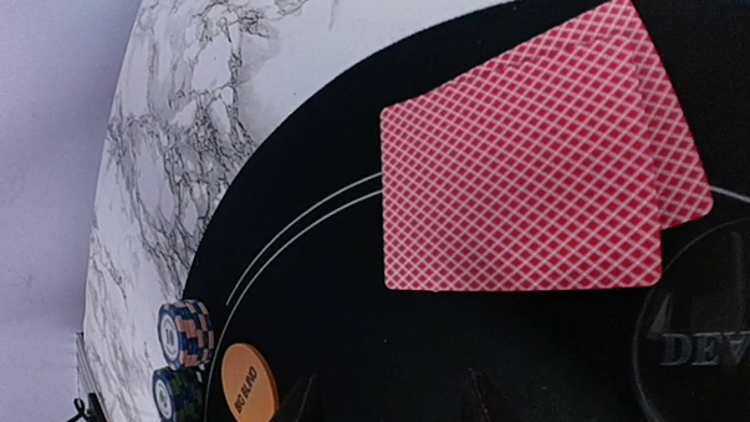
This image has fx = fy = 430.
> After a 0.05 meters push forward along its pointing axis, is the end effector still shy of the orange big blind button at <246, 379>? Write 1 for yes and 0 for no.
1
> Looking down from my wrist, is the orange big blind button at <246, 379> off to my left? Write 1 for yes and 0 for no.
1
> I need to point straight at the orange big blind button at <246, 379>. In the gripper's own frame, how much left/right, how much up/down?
left 0.070 meters / down 0.084 meters
